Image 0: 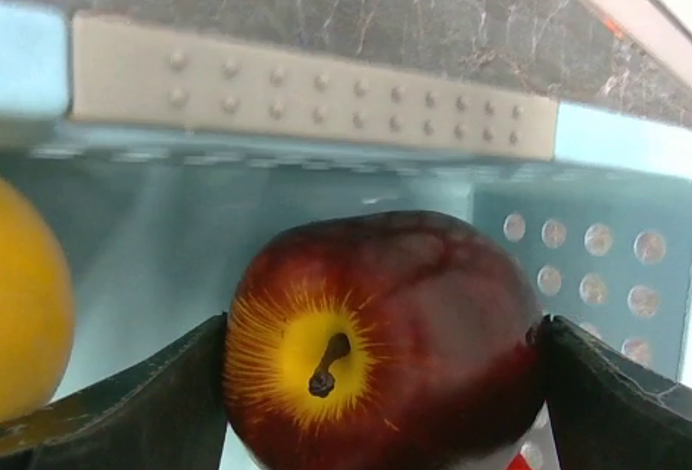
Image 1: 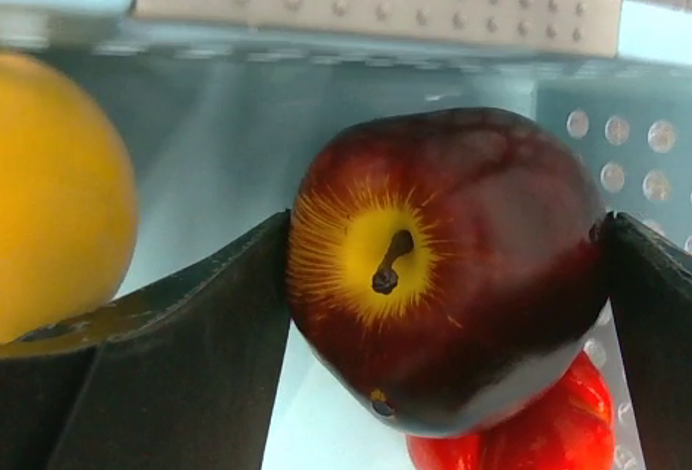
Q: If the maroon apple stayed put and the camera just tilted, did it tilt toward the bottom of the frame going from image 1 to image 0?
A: no
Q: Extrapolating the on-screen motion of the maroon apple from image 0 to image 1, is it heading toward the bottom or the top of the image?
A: the top
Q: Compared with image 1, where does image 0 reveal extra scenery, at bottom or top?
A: top
